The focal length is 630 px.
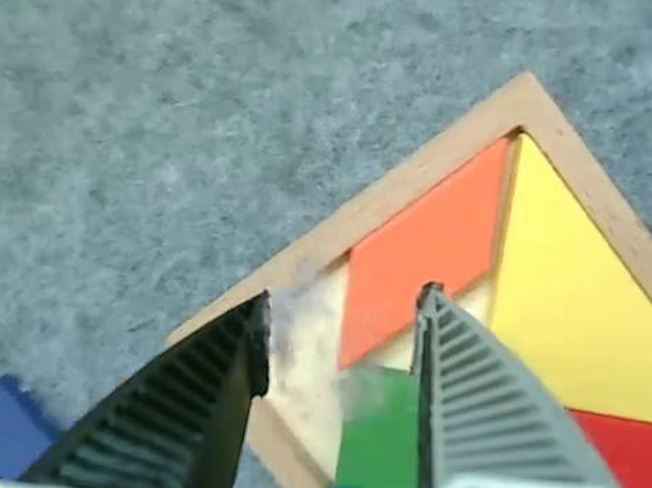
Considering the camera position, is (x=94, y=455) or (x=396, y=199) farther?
(x=396, y=199)

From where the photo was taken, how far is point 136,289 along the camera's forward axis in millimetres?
179

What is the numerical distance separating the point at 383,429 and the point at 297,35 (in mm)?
107

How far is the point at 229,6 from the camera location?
163mm

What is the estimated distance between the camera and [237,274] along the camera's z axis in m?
0.176

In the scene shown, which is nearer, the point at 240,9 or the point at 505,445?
the point at 505,445

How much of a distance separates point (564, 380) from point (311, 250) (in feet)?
0.239

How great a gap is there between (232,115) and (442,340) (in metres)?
0.089

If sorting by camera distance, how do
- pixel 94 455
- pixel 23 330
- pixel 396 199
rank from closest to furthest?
pixel 94 455, pixel 396 199, pixel 23 330

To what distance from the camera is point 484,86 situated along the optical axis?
163mm

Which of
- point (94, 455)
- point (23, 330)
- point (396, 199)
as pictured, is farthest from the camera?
point (23, 330)

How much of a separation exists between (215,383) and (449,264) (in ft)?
0.257

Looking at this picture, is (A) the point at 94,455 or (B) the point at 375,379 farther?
(B) the point at 375,379

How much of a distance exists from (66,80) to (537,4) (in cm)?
12.4

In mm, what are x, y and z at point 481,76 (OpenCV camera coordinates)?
(40, -43, 163)

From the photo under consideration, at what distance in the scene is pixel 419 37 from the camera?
0.162 m

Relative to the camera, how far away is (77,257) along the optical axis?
7.00 inches

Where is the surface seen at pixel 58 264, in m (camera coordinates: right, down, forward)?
(-0.077, 0.006, 0.178)

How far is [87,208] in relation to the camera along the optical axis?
0.175m

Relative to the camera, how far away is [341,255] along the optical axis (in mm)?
171

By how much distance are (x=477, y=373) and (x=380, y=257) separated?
0.219ft

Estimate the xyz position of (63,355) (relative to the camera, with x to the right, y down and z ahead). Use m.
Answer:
(-0.077, 0.033, 0.183)

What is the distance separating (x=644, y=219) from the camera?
6.61 inches
